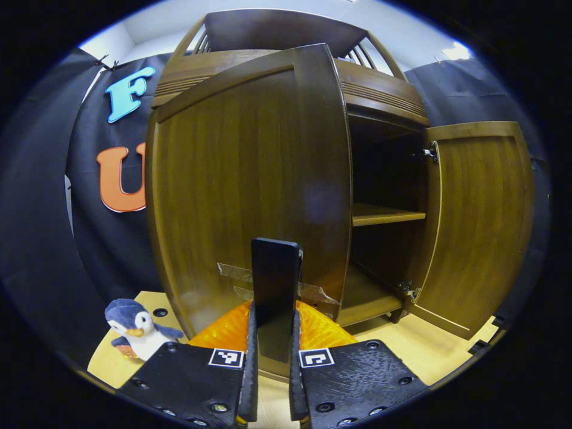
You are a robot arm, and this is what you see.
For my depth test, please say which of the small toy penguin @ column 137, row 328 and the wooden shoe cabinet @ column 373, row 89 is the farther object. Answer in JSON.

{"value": "wooden shoe cabinet"}

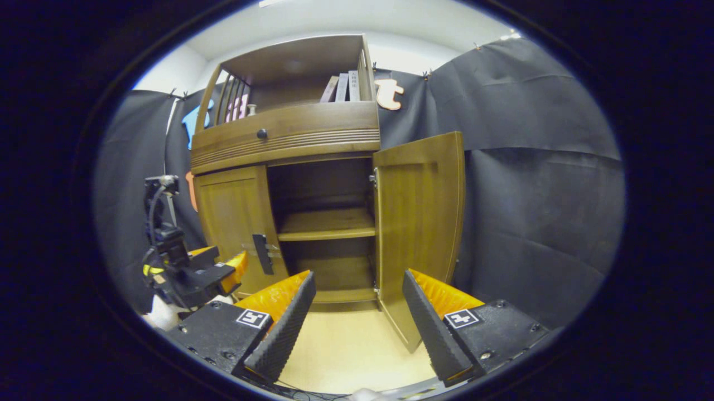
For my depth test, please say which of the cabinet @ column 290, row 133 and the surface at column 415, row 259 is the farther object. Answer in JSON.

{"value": "cabinet @ column 290, row 133"}

